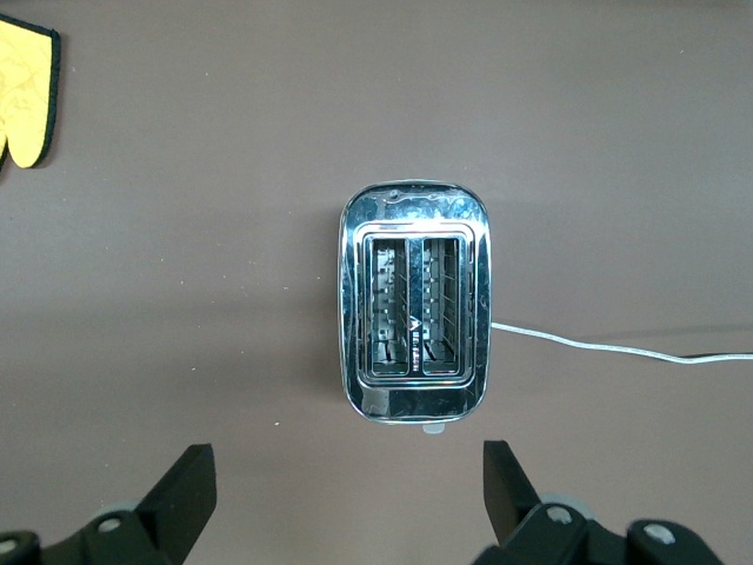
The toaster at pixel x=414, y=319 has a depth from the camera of 46.1 cm.
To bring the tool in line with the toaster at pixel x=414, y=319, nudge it right.
